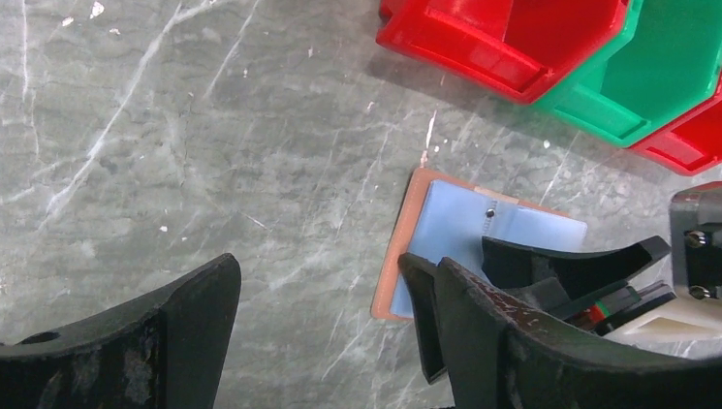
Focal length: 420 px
<question>Please report the distance between the lens and the holder near (x=456, y=235). [millimetres]</question>
<answer>Roughly 299 millimeters from the viewpoint.</answer>
<question>How far does the camera sit from pixel (x=157, y=326)? [millimetres]</question>
<answer>Its depth is about 85 millimeters.</answer>
<question>Is pixel (x=312, y=29) or pixel (x=31, y=340) the nearer one?</question>
<answer>Pretty sure it's pixel (x=31, y=340).</answer>
